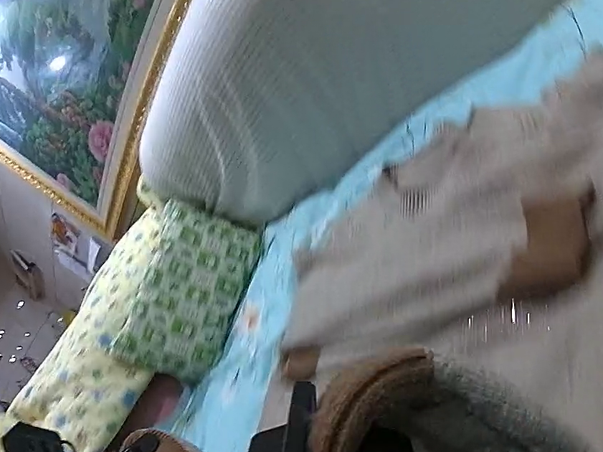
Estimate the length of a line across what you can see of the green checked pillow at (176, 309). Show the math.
Physical size ≈ 33.0 cm
Opposite edges: (156, 371), (208, 214)
Size in pixels = √((208 − 156)² + (371 − 214)²) = 165 px
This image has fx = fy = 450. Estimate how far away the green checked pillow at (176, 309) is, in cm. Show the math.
Depth = focal length × physical size ÷ size in pixels = 450 × 33.0 ÷ 165 = 90.0 cm
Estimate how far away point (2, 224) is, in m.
1.987
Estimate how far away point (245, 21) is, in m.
0.526
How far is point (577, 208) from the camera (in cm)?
25.0
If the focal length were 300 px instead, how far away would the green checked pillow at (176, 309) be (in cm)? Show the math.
Depth = focal length × physical size ÷ size in pixels = 300 × 33.0 ÷ 165 = 60.0 cm
